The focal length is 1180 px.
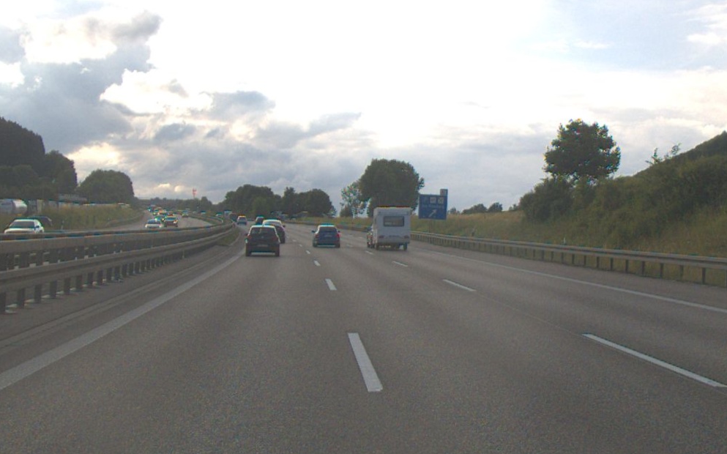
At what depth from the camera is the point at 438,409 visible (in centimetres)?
988

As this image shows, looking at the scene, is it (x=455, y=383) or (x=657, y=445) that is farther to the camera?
(x=455, y=383)

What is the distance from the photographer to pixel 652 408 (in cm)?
1009

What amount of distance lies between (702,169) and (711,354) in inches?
1771

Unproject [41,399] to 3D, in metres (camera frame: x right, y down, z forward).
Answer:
(-2.82, 1.44, 10.38)

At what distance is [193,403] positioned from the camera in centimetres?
998

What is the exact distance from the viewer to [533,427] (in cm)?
899

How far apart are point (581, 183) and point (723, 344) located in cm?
6030

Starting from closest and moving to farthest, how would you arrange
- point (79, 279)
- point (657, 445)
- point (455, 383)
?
1. point (657, 445)
2. point (455, 383)
3. point (79, 279)

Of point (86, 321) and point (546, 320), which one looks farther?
point (546, 320)

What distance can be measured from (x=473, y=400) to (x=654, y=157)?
51242 mm

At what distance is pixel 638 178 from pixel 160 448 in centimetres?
6014

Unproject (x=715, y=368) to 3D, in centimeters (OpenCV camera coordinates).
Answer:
(385, 147, 1289)

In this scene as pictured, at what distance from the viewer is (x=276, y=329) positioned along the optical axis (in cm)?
1730

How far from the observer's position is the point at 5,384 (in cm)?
1120

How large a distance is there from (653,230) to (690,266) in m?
16.0

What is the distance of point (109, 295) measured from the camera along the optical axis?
24.6 m

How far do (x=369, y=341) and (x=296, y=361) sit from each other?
242 cm

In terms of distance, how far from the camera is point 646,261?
43.9 meters

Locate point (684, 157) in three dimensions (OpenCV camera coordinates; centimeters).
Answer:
(1622, -336, 5955)

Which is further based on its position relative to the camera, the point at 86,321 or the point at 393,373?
the point at 86,321

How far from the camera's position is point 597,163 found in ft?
255

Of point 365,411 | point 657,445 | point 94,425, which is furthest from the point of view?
point 365,411
